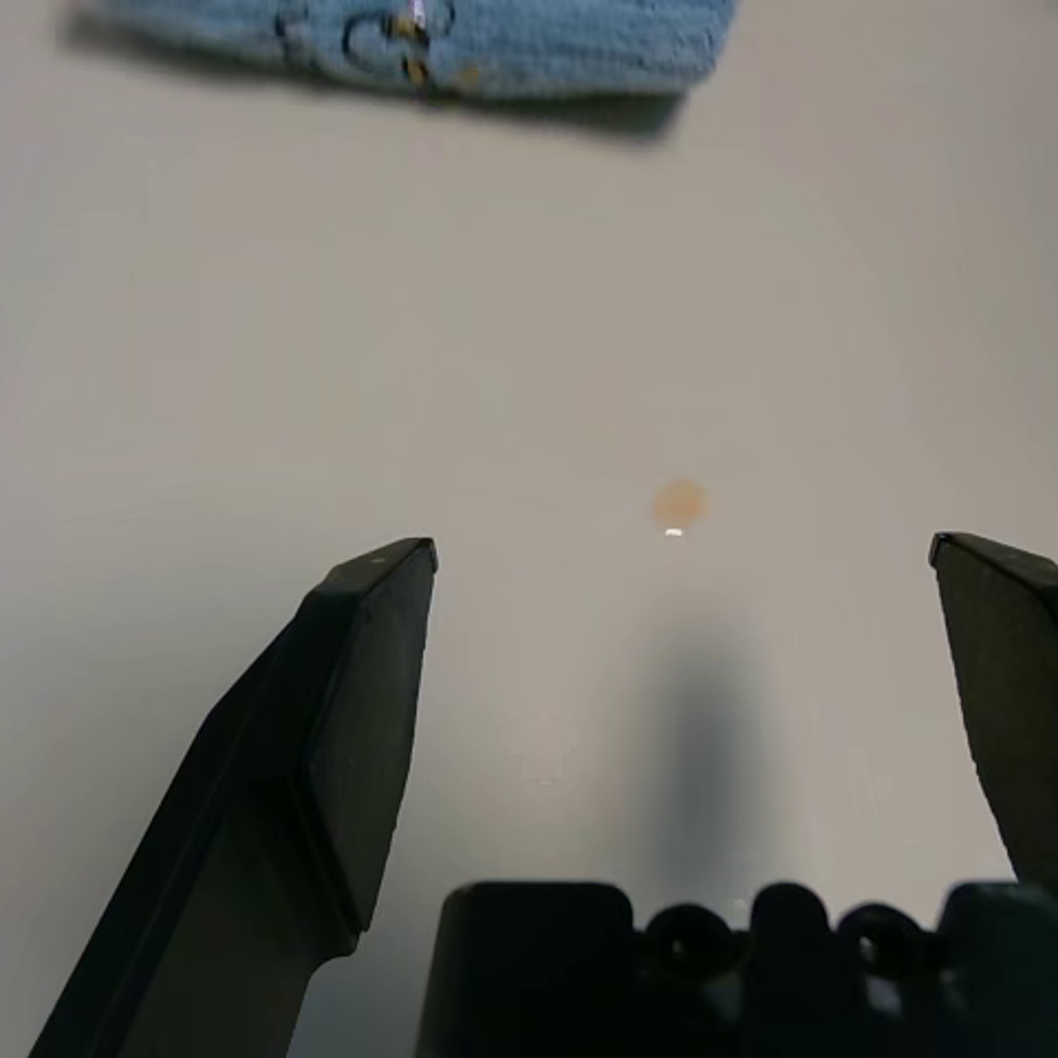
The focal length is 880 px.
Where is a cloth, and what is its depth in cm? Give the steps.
Location: (490, 49)
Edges: (201, 49), (719, 49)
Span in the image = 719 - 201 = 518 px
Real span ~ 14.2 cm
Distance from the camera = focal length * real span / span in the image = 880 * 14.2 / 518 = 24.1 cm
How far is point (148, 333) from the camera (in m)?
0.192
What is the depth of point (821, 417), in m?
0.215
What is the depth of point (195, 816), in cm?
7.1
